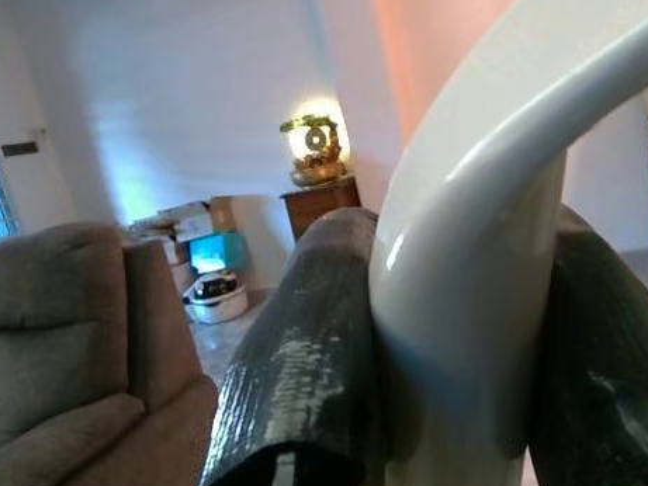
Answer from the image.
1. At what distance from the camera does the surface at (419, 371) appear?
The distance from the camera to the surface at (419, 371) is 64 mm.
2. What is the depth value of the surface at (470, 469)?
The surface at (470, 469) lies at roughly 73 mm from the camera.
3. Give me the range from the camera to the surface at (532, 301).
As far as I can tell, the surface at (532, 301) is 59 mm from the camera.
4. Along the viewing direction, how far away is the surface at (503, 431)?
The distance between the lens and the surface at (503, 431) is 69 mm.
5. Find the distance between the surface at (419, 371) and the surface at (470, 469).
As the crow flies, the surface at (419, 371) to the surface at (470, 469) is 19 mm.
